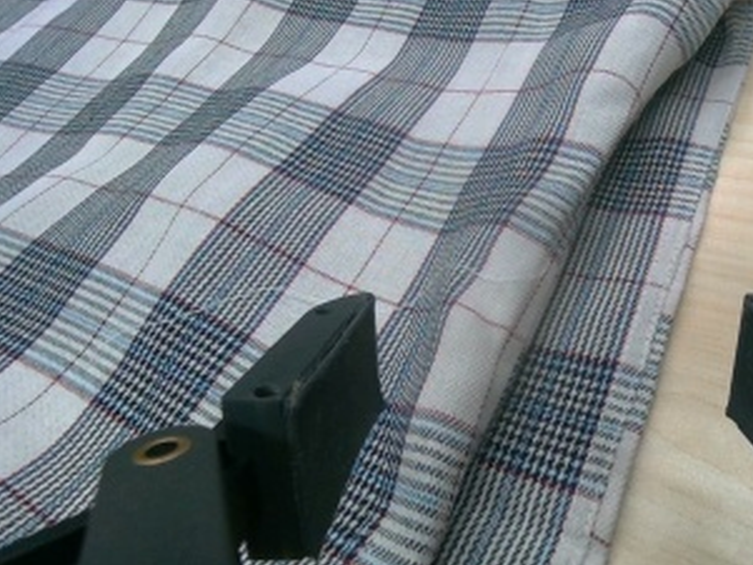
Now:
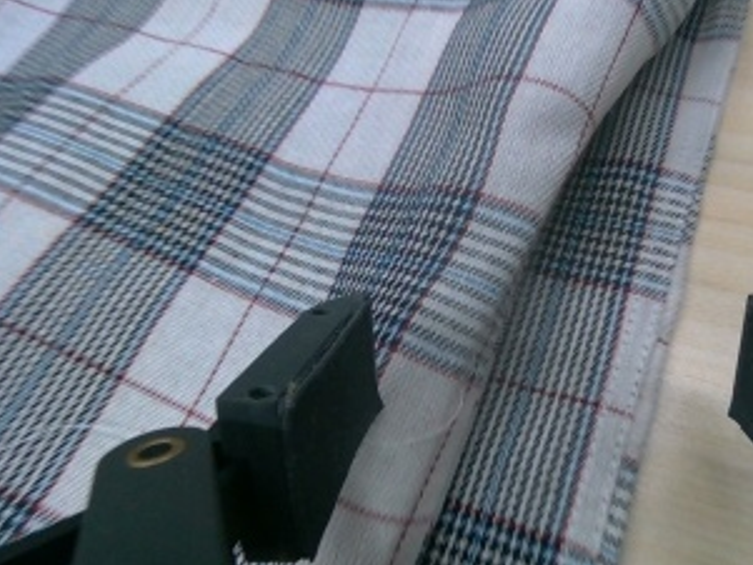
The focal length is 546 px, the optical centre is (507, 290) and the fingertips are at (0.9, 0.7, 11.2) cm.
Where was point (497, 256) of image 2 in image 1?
[574, 175]
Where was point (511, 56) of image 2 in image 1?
[584, 58]
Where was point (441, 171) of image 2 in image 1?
[534, 131]
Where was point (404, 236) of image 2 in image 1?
[507, 170]
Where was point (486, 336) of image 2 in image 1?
[565, 228]
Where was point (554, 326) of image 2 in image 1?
[610, 239]
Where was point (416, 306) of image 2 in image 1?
[519, 202]
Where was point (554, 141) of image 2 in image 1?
[613, 108]
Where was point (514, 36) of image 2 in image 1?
[585, 46]
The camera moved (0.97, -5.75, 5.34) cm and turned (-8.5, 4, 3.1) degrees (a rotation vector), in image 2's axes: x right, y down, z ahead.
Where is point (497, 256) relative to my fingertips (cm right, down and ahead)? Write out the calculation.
Match in image 1: (574, 175)
Lens distortion: small
Corrected for the turn = (574, 175) rotated by (8.5, -4, -3.1) degrees = (529, 85)
Parallax in y = 85 - 256 = -171 px
Pixels from centre = 85 - 290 = -205 px
Depth = (focal length × move down - pixels from centre × move ahead) / parallax = (546 × (-5.75) - (-205) × 5.34) / (-171) = (-3139.5 - (-1094.7)) / (-171) = -2044.8 / (-171) = 12.0 cm
Right of the camera = (x - centre x) × depth / focal length = (497 - 507) × 12.0 / 546 = -0.2 cm
Down from the camera = (y - centre y) × depth / focal length = (256 - 290) × 12.0 / 546 = -0.7 cm
Offset = (right, down, depth) - fingertips = (-0.2, -0.7, 12.0) - (0.9, 0.7, 11.2) = (-1.1, -1.4, 0.8) cm
Between the fingers? maybe
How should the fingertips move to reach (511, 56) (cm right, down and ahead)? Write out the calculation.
Match in image 1: (584, 58)
Lens distortion: small
Corrected for the turn = (584, 58) rotated by (8.5, -4, -3.1) degrees = (534, -46)
Parallax in y = -46 - 56 = -102 px
Pixels from centre = -46 - 290 = -336 px
Depth = (focal length × move down - pixels from centre × move ahead) / parallax = (546 × (-5.75) - (-336) × 5.34) / (-102) = (-3139.5 - (-1794.24)) / (-102) = -1345.26 / (-102) = 13.2 cm
Right of the camera = (x - centre x) × depth / focal length = (511 - 507) × 13.2 / 546 = 0.1 cm
Down from the camera = (y - centre y) × depth / focal length = (56 - 290) × 13.2 / 546 = -5.7 cm
Offset = (right, down, depth) - fingertips = (0.1, -5.7, 13.2) - (0.9, 0.7, 11.2) = (-0.8, -6.4, 2.0) cm
Between the fingers? no
